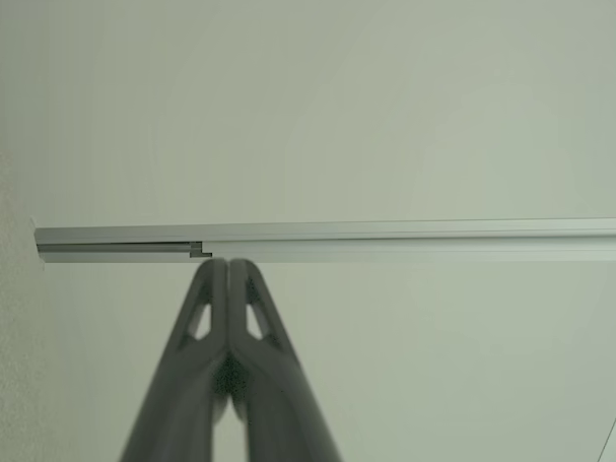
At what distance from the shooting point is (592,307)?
35.12 inches

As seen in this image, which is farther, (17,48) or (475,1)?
(475,1)

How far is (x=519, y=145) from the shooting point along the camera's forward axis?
741mm

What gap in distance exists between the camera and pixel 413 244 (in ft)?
2.596

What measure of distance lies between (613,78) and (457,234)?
0.286m

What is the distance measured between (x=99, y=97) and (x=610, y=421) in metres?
1.067

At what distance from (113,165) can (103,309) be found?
243 millimetres

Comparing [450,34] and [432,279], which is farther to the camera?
[432,279]

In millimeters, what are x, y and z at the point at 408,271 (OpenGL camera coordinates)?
(155, -63, -808)

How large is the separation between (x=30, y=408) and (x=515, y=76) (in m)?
0.681

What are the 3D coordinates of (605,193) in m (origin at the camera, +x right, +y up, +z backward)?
(0.435, 0.056, -0.795)

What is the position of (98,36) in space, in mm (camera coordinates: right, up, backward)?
(-256, 241, -586)

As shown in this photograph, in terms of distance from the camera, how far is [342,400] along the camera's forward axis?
89.9 centimetres

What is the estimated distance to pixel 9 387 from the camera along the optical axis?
314 mm

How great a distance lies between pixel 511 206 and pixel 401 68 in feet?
0.903

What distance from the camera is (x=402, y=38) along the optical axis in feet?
2.136

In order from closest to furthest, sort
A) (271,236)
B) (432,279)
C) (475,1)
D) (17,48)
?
(17,48)
(475,1)
(271,236)
(432,279)

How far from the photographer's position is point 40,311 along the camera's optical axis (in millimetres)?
383

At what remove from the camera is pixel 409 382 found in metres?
0.903

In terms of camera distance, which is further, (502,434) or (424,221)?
(502,434)

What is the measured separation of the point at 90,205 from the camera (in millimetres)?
675

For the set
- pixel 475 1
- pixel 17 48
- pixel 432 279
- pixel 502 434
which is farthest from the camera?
pixel 502 434

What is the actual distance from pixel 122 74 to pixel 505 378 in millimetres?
808
